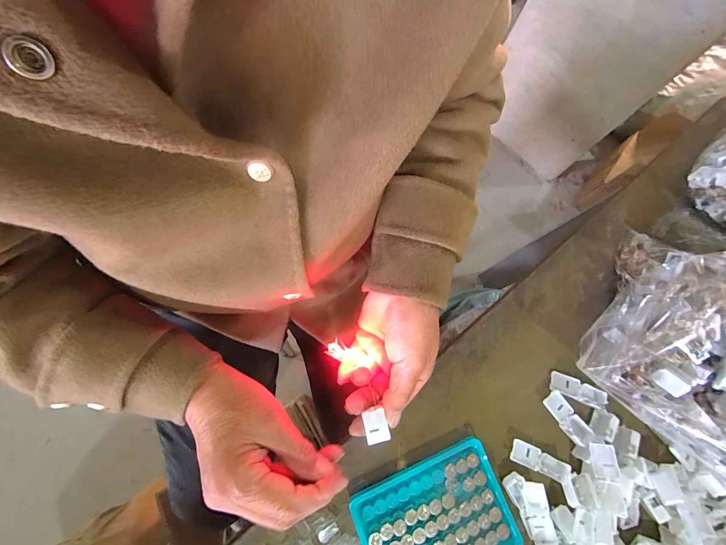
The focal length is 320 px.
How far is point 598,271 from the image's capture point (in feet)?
1.182

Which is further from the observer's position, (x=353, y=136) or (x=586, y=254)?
(x=586, y=254)

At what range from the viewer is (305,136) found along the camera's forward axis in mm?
196

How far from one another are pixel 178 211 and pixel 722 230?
1.823 ft

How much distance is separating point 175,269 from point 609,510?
0.400 m

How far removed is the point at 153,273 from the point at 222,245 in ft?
0.165

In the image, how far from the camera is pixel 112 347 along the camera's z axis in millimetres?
224

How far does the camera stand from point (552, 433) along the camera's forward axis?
31.2 cm

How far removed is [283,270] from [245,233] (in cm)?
3.7

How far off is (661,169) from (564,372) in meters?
0.305

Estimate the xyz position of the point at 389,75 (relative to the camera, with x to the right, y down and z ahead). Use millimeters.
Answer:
(15, -107, 172)

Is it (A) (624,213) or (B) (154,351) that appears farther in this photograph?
(A) (624,213)

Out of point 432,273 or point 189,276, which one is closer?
point 189,276

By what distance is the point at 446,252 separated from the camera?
260 mm

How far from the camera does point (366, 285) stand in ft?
0.917

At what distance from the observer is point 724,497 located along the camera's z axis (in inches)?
11.41

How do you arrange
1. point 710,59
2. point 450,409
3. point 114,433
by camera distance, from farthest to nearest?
point 710,59, point 114,433, point 450,409

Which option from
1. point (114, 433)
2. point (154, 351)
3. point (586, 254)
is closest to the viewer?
point (154, 351)

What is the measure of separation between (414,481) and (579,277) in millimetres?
280

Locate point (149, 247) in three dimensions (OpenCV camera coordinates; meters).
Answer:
(-0.121, -0.014, 0.179)

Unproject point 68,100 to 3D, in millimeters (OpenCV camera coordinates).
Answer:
(-96, -56, 103)

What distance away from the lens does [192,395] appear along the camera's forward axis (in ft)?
0.749

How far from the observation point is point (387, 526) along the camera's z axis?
0.880 ft
